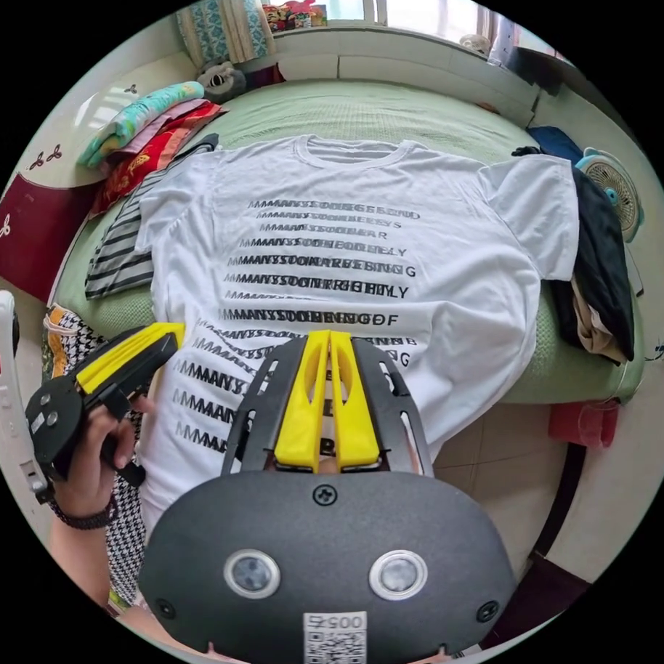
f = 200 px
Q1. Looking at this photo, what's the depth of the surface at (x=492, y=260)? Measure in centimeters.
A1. Around 18.5 cm

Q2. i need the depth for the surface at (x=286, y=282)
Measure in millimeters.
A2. Around 211 mm

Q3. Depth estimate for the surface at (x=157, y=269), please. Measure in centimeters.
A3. Around 23.1 cm

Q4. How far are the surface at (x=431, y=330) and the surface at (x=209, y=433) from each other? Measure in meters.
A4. Around 0.213 m

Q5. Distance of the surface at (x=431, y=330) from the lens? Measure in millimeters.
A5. Around 178 mm

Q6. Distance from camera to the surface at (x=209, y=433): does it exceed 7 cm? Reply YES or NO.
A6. YES

